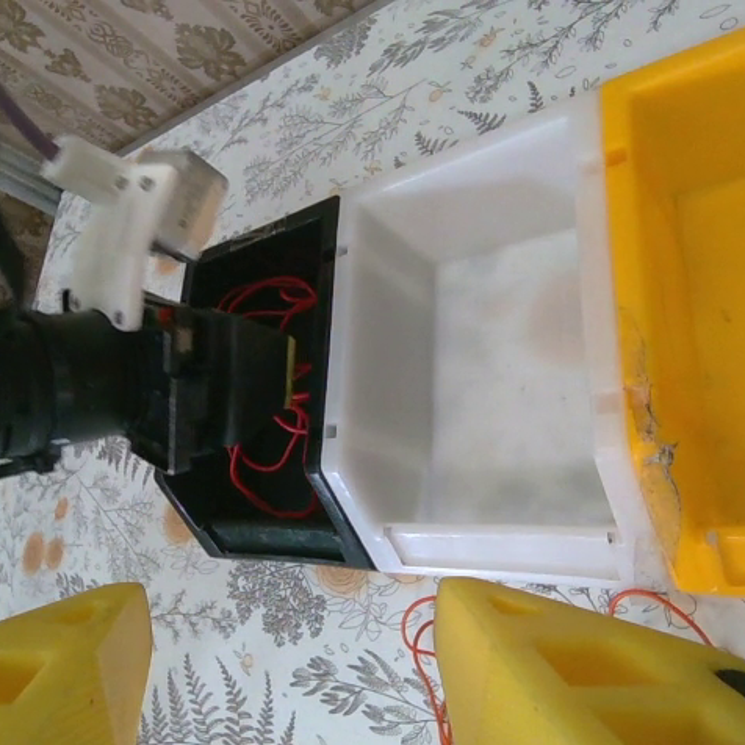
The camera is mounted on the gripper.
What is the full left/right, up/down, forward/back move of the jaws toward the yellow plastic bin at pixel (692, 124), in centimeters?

right: 15.2, up: 6.1, forward: 17.2

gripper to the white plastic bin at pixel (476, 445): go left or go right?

right

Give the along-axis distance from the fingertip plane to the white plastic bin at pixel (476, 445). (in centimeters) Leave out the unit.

18.8

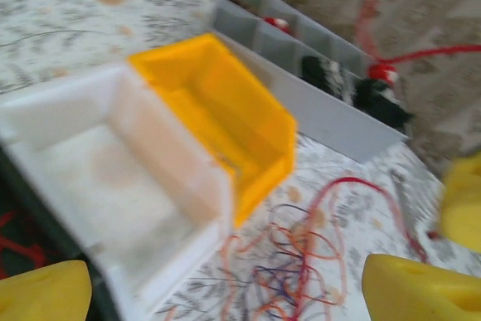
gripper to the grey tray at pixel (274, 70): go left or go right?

right

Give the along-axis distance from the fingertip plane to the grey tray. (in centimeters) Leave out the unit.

31.6

